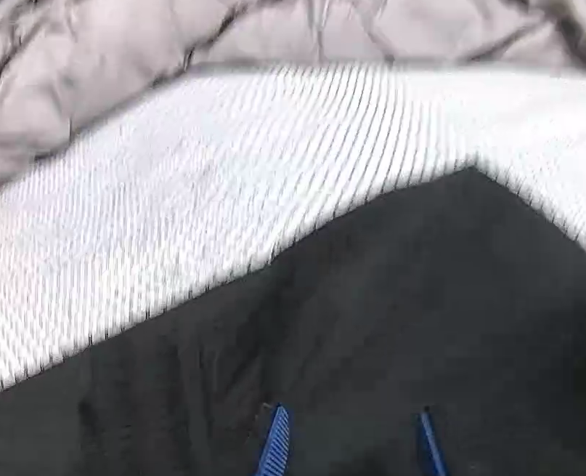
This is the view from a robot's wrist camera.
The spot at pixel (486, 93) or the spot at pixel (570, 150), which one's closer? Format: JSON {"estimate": "spot at pixel (570, 150)"}
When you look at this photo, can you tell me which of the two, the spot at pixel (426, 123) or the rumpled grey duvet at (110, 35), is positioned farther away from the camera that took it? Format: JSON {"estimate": "rumpled grey duvet at (110, 35)"}
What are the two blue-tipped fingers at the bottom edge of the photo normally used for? They are used for gripping and picking up objects.
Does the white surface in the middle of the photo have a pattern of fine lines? Yes, it has fine lines.
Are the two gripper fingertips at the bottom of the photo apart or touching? Apart
